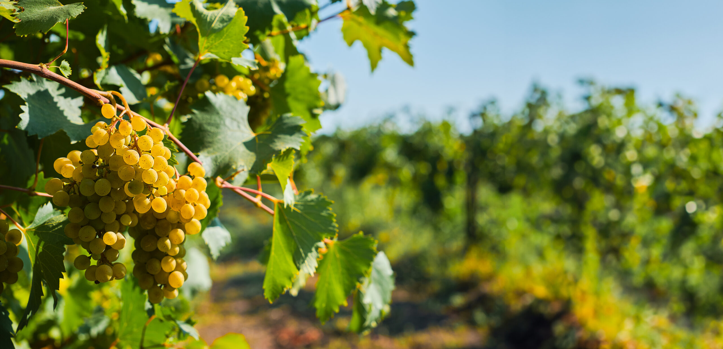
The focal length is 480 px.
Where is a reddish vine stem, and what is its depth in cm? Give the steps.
Location: (181, 92)
Endpoints: (165, 126), (198, 57)
Span in pixels = sqrt((198 - 165)**2 + (126 - 57)**2) = 76 px
Real span ~ 7.7 cm
Depth = focal length * real span / span in pixels = 480 * 7.7 / 76 = 48.6 cm
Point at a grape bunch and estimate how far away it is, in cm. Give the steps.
Location: (126, 196)
Endpoints: (102, 107), (158, 300)
Span in pixels = sqrt((158 - 102)**2 + (300 - 107)**2) = 201 px
Real span ~ 18.1 cm
Depth = focal length * real span / span in pixels = 480 * 18.1 / 201 = 43.2 cm
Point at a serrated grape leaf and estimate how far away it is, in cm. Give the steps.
Location: (45, 257)
Endpoints: (22, 328), (52, 205)
Span in pixels = sqrt((52 - 22)**2 + (328 - 205)**2) = 127 px
Real span ~ 12.2 cm
Depth = focal length * real span / span in pixels = 480 * 12.2 / 127 = 46.1 cm
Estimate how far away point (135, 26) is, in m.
0.581
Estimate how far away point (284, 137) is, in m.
0.544
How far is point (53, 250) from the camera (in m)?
0.459
